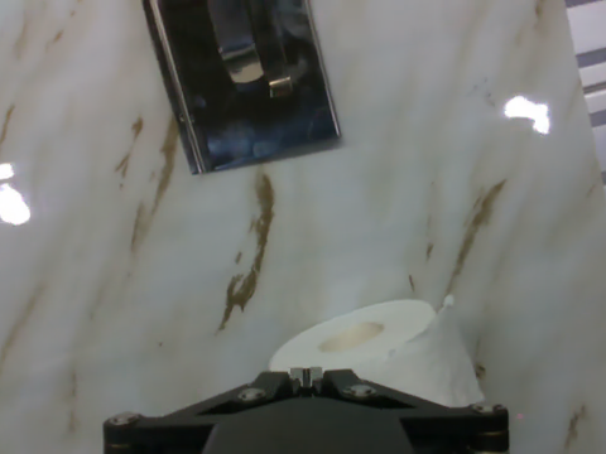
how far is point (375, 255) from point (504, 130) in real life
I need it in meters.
0.118 metres
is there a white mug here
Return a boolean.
false
